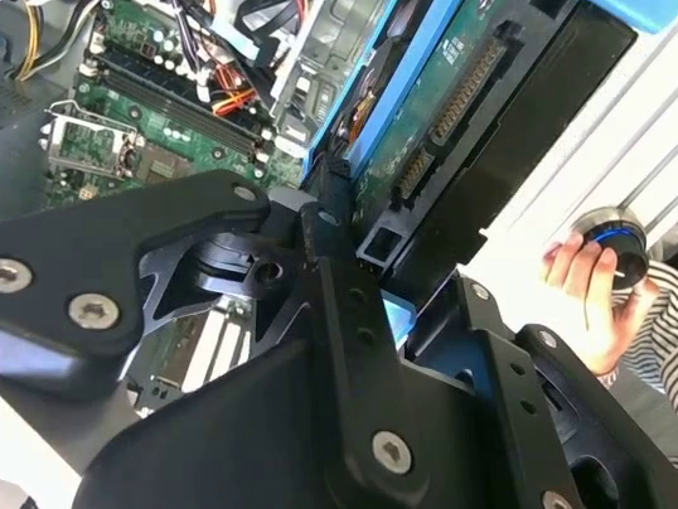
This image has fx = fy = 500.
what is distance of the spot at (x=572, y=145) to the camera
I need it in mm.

439 mm

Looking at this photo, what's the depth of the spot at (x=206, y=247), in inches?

4.0 in

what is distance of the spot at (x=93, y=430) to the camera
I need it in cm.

6.3 cm

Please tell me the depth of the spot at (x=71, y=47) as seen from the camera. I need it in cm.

38.7 cm

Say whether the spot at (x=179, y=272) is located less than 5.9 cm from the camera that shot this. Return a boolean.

false

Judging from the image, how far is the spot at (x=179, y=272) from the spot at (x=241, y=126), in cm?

31.9 cm

